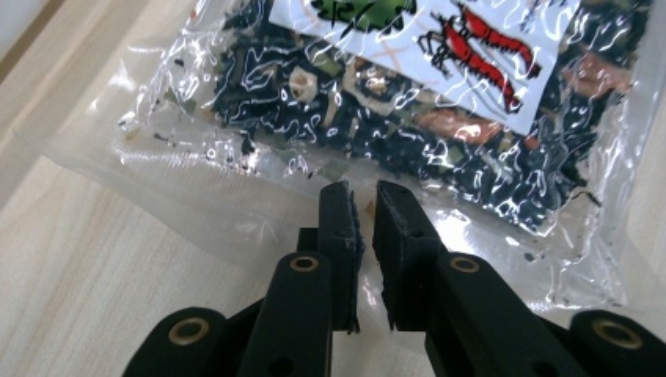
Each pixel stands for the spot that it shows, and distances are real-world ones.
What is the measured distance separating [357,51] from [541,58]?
66 mm

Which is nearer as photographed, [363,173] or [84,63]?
[363,173]

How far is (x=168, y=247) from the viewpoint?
0.118 meters

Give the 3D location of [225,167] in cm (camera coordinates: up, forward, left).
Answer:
(0.8, 12.3, 3.9)

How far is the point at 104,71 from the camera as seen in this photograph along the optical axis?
130mm

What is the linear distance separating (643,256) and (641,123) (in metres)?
0.051

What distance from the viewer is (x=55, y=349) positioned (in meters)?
0.111

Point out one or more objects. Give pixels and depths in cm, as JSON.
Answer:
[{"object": "packet", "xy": [391, 101], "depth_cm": 11.6}]

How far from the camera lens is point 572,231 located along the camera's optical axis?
12.0cm

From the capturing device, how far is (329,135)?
4.59 inches

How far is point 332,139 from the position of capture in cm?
11.7

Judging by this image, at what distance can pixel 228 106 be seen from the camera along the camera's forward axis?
0.390ft

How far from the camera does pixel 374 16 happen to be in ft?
0.391

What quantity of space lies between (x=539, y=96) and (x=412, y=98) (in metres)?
0.045

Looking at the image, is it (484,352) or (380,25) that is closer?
(484,352)

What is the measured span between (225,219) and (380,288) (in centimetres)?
5.9

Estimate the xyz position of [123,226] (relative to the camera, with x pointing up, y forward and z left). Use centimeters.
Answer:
(-1.3, 11.9, 7.4)

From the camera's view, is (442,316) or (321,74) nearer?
(442,316)
